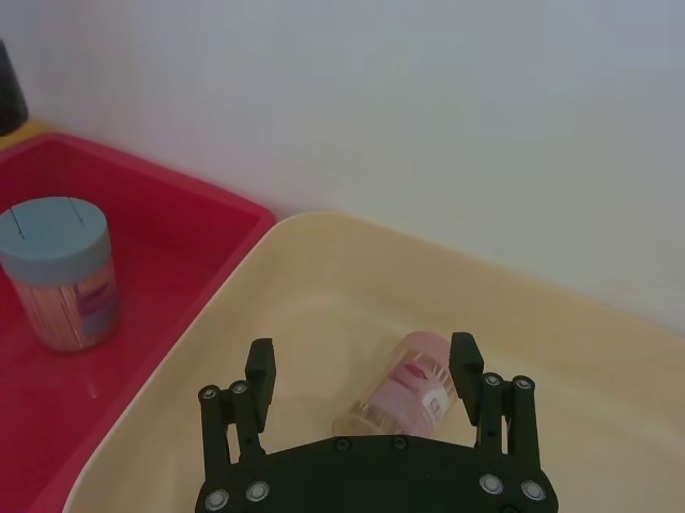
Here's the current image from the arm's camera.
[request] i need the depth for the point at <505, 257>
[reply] Approx. 10.8in.
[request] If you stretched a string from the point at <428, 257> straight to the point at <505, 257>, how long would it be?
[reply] Approx. 2.0in.
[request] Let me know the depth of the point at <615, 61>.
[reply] Approx. 7.7in.
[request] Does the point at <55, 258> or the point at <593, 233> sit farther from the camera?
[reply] The point at <593, 233>.
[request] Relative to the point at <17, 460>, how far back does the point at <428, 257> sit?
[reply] Approx. 3.1in.
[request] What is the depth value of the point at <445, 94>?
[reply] Approx. 9.0in.
